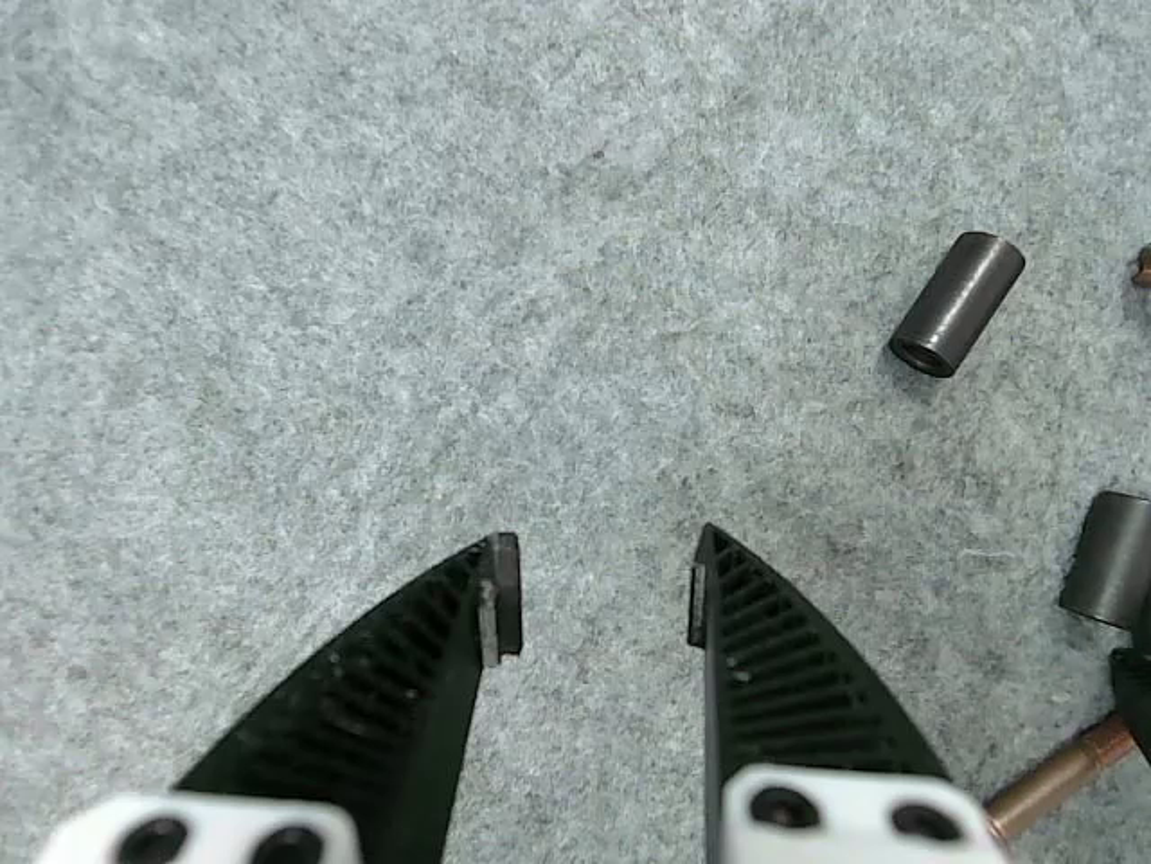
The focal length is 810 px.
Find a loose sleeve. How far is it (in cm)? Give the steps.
Position in the image: (957, 303)
Opposite edges: (928, 283), (988, 323)
Size in pixels = sqrt((988 - 928)^2 + (323 - 283)^2) = 72 px
True size: about 1.6 cm
Depth = focal length * true size / size in pixels = 810 * 1.6 / 72 = 18.0 cm
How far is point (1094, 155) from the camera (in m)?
0.203
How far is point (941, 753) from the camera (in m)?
0.206
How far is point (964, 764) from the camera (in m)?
0.205
